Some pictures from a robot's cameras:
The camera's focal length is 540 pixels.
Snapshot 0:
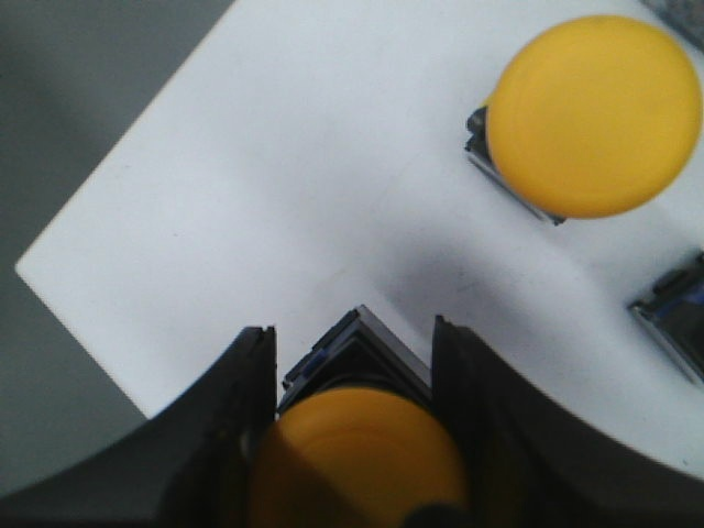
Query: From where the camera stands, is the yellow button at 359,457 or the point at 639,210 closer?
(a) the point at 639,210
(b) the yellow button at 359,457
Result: (b)
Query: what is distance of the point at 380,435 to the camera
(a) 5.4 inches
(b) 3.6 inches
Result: (b)
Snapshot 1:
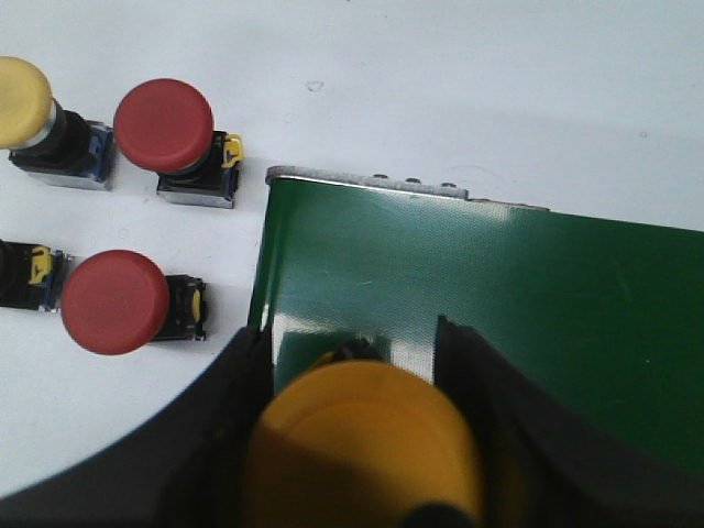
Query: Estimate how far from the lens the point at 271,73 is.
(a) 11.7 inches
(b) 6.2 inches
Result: (a)
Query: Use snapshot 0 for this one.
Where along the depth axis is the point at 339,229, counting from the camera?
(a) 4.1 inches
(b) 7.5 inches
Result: (b)
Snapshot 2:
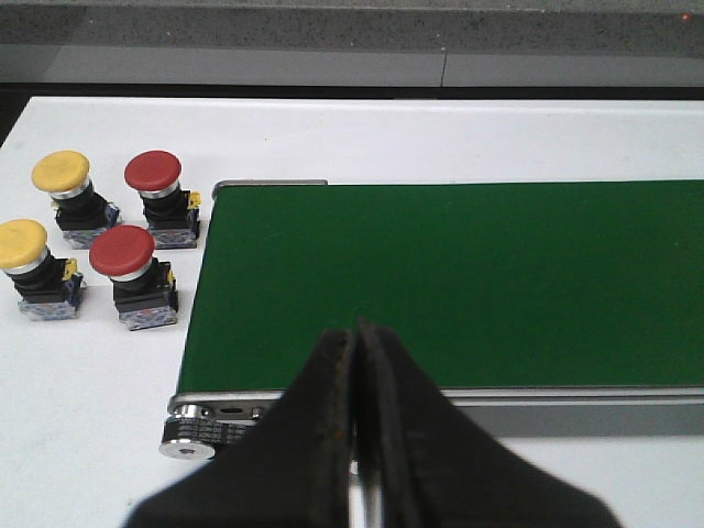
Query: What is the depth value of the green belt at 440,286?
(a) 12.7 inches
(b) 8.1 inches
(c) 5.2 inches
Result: (a)
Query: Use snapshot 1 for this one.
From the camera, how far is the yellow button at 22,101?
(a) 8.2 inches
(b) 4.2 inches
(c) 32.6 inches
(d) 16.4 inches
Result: (a)
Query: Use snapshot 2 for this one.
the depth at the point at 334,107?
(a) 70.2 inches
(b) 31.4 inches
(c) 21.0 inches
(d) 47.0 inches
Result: (c)
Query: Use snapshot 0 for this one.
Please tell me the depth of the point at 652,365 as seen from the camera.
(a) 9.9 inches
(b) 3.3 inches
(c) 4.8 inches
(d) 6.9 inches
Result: (d)
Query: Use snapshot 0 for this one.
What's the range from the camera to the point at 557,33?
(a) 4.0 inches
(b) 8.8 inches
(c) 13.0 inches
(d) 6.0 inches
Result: (a)
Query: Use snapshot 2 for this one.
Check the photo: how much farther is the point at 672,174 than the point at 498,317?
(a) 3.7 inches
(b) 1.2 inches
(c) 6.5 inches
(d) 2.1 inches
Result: (c)
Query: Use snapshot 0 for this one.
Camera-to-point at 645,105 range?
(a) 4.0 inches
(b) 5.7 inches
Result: (a)
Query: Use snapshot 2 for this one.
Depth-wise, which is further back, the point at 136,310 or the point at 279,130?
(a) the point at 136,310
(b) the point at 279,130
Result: (b)
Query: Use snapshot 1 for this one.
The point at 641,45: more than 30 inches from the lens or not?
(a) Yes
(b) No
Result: (b)
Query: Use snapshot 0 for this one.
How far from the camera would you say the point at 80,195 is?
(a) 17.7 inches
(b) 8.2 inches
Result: (b)
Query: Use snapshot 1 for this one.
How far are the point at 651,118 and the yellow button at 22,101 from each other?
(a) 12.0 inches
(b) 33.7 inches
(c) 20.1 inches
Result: (a)
